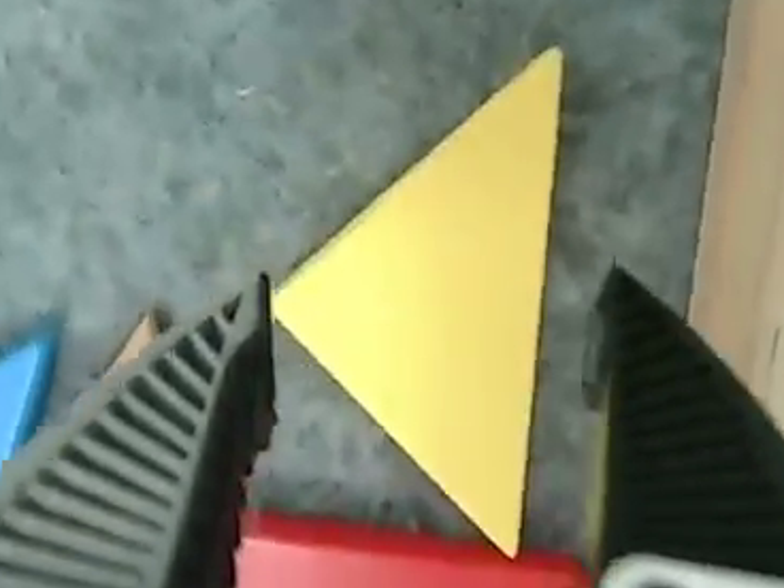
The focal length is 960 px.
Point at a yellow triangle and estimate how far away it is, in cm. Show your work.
Position in the image: (416, 305)
Endpoints: (292, 278), (540, 302)
Apparent size = √((540 - 292)² + (302 - 278)²) = 249 px
True size ≈ 4.7 cm
Depth = focal length · true size / apparent size = 960 · 4.7 / 249 = 18.1 cm
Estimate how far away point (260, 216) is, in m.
0.181
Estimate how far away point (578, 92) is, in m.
0.179
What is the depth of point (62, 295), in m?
0.183
